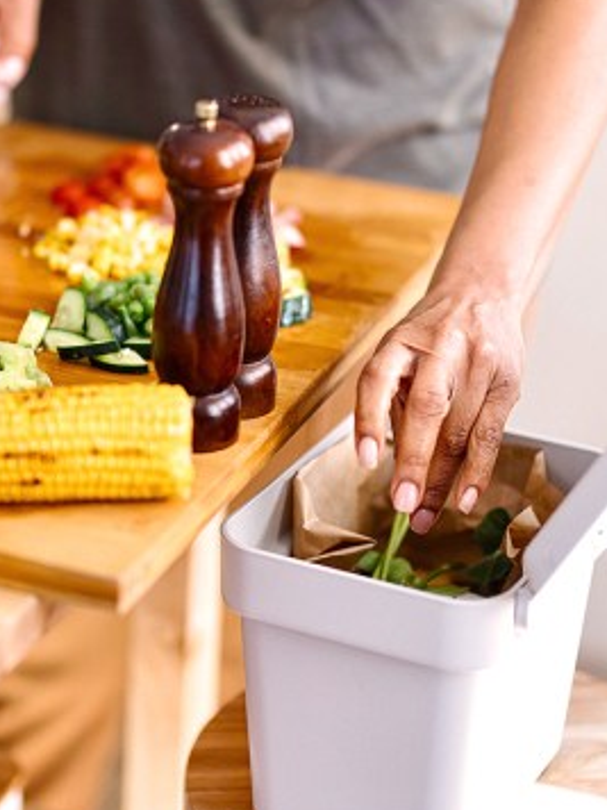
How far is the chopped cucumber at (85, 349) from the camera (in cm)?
152.4
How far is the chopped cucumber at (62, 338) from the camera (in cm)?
154.5
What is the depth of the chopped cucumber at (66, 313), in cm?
158.2
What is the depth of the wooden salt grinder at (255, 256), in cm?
141.7
